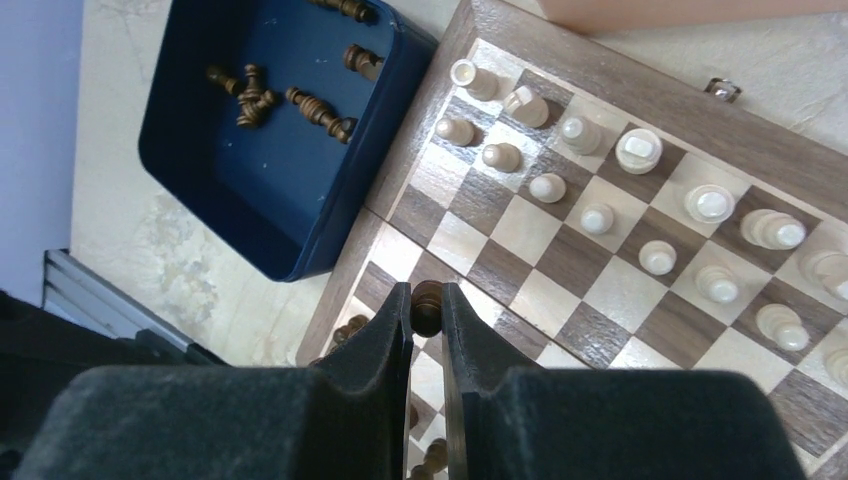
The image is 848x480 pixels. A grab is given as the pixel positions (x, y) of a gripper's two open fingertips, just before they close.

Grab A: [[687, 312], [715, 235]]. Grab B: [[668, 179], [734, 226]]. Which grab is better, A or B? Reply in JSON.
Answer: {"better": "B", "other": "finger_hits_object"}

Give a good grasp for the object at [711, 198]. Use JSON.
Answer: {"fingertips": [[687, 241], [718, 160]]}

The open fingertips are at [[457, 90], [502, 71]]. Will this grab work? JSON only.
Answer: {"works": true}

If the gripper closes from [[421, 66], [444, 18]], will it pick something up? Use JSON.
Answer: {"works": false, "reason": "misses"}

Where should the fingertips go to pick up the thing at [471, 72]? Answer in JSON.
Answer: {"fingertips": [[462, 114], [499, 52]]}

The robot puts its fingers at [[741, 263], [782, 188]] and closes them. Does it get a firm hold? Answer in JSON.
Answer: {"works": true}

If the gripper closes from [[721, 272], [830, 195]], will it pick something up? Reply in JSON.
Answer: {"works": true}

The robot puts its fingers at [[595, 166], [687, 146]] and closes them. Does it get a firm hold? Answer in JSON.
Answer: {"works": true}

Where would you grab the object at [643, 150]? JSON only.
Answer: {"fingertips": [[595, 150], [687, 156]]}

